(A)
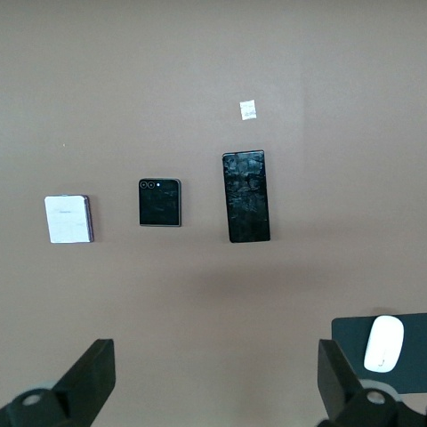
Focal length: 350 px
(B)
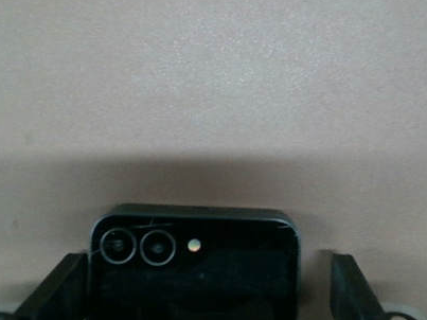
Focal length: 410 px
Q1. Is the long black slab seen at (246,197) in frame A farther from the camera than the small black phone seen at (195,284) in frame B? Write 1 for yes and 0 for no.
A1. 1

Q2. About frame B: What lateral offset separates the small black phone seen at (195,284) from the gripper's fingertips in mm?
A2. left 3

